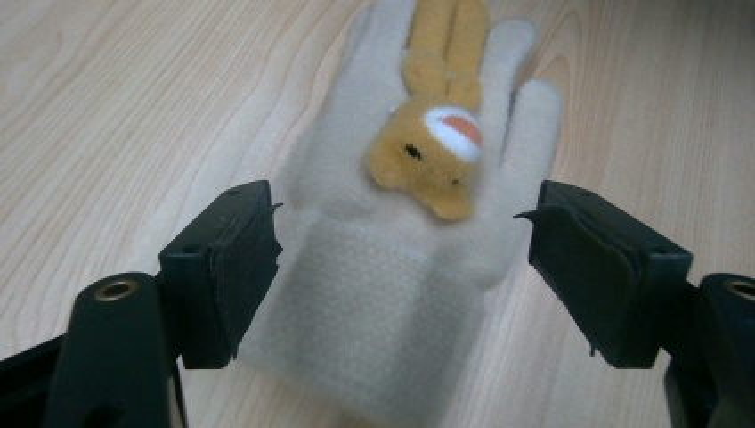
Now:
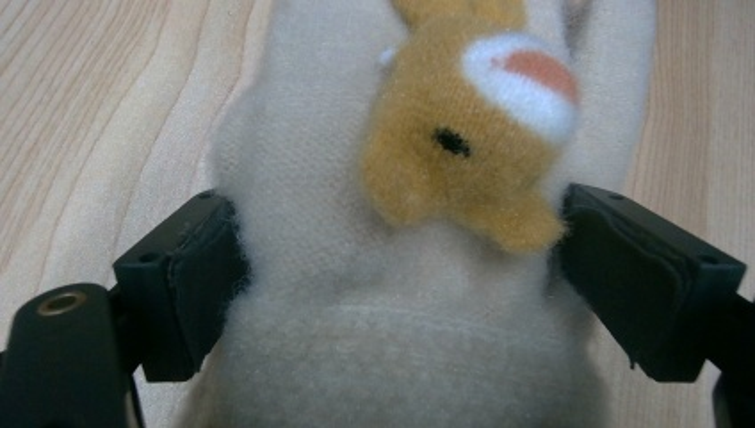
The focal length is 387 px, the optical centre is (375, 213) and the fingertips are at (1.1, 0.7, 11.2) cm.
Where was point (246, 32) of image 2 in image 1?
[314, 80]
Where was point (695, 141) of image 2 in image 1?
[592, 180]
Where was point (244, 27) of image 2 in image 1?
[313, 76]
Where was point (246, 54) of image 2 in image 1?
[313, 92]
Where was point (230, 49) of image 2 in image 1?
[304, 88]
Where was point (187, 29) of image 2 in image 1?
[278, 74]
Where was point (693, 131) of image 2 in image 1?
[592, 173]
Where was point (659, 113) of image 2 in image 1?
[572, 159]
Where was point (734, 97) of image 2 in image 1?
[622, 156]
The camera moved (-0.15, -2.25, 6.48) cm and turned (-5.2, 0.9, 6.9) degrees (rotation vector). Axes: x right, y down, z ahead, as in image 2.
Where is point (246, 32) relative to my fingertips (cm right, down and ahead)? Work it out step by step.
Match in image 1: (314, 80)
Lens distortion: small
With the camera's turn undone = (314, 80) rotated by (5.2, -0.9, -6.9) degrees = (287, 48)
Disparity in x = 287 - 246 = 41 px
Pixels from centre = 287 - 375 = -88 px
Depth = (focal length * move right - pixels from centre * move ahead) / disparity = (387 * (-0.15) - (-88) * 6.48) / 41 = (-58.05 - (-570.24)) / 41 = 512.19 / 41 = 12.5 cm
Right of the camera = (x - centre x) * depth / focal length = (246 - 375) * 12.5 / 387 = -4.2 cm
Down from the camera = (y - centre y) * depth / focal length = (32 - 213) * 12.5 / 387 = -5.8 cm
From the fingertips = (right, down, depth) - fingertips = (-4.2, -5.8, 12.5) - (1.1, 0.7, 11.2) = (-5.3, -6.5, 1.3) cm
If I closed now, would that point be between the fingertips? no
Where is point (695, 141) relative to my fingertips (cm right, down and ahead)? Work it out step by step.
Match in image 1: (592, 180)
Lens distortion: small
With the camera's turn undone = (592, 180) rotated by (5.2, -0.9, -6.9) degrees = (580, 119)
Disparity in x = 580 - 695 = -115 px
Pixels from centre = 580 - 375 = 205 px
Depth = (focal length * move right - pixels from centre * move ahead) / disparity = (387 * (-0.15) - 205 * 6.48) / (-115) = (-58.05 - 1328.4) / (-115) = -1386.45 / (-115) = 12.1 cm
Right of the camera = (x - centre x) * depth / focal length = (695 - 375) * 12.1 / 387 = 10.0 cm
Down from the camera = (y - centre y) * depth / focal length = (141 - 213) * 12.1 / 387 = -2.3 cm
From the fingertips = (right, down, depth) - fingertips = (10.0, -2.3, 12.1) - (1.1, 0.7, 11.2) = (8.9, -3.0, 0.9) cm
If I closed now, would that point be between the fingertips? no
